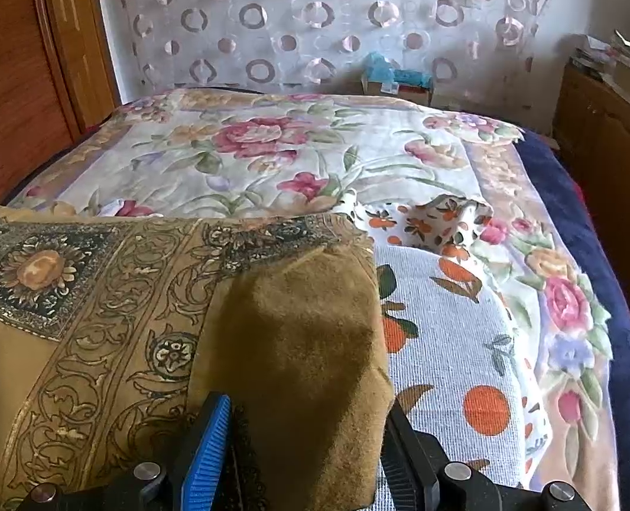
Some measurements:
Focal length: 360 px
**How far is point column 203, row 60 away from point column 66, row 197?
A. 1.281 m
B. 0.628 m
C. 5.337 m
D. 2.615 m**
A

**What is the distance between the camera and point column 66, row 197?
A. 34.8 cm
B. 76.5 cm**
B

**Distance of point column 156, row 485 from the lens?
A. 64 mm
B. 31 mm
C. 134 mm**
A

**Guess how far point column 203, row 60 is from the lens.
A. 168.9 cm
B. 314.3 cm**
A

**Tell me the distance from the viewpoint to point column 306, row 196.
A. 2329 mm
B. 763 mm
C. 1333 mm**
B

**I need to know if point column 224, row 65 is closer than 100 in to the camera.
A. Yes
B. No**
A

